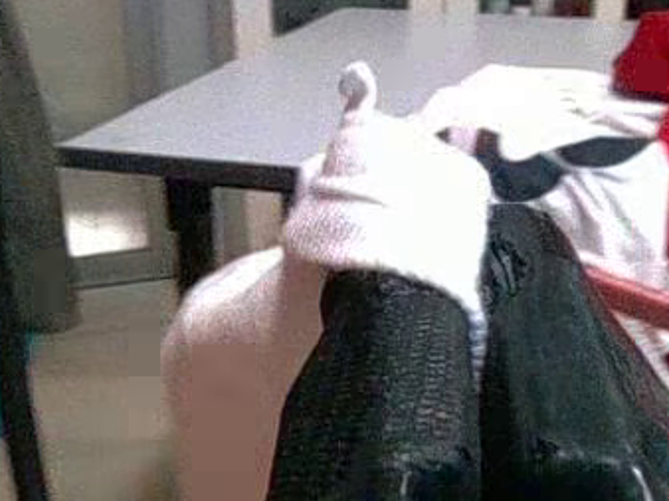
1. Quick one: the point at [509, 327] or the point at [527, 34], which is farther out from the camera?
point at [527, 34]
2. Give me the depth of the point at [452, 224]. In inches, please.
3.0
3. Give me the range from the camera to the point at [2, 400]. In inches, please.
25.1
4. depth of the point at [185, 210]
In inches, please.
25.7
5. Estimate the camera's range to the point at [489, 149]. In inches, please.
19.9
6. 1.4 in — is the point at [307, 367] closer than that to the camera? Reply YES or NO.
NO
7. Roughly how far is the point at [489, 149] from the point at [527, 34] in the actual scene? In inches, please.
21.4
